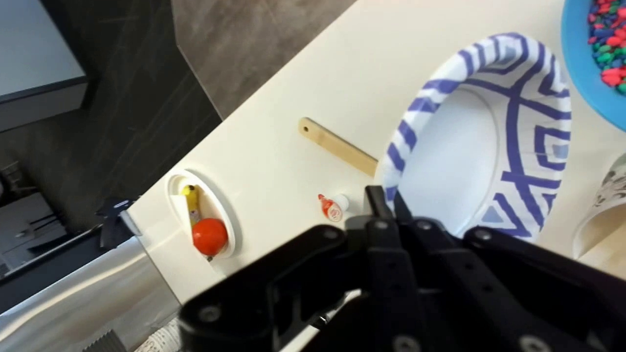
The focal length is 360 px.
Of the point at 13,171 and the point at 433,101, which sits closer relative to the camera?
the point at 433,101

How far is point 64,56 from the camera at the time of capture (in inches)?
107.86

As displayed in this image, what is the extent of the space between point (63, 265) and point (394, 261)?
1.209 metres

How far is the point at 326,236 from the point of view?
0.118 m

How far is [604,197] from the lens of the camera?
263 mm

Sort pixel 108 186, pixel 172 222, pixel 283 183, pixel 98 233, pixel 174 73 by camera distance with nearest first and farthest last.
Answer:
pixel 283 183 < pixel 172 222 < pixel 98 233 < pixel 174 73 < pixel 108 186

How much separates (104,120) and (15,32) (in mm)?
903

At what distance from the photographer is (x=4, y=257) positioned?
4.377m

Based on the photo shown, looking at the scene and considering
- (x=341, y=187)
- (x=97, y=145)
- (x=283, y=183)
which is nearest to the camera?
(x=341, y=187)

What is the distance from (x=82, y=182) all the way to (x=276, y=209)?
4.655 m

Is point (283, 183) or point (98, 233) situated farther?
point (98, 233)

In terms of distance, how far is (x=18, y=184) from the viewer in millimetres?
5079

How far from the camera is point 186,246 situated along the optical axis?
0.947m

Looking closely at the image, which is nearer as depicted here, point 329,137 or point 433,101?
point 433,101

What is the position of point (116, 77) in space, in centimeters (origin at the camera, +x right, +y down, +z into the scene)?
(-153.7, -77.5, 276.2)

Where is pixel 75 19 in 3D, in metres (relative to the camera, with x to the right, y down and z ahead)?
(-1.858, -1.220, 2.771)

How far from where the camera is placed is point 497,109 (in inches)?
7.87

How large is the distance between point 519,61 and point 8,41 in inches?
131.89

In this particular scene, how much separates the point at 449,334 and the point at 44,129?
18.020ft

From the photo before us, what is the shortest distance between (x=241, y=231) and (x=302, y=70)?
410mm

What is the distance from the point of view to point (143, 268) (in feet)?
3.814

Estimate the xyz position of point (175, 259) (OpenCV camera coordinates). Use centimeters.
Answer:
(-40.7, 23.9, 104.2)

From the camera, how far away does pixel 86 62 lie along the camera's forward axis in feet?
9.634
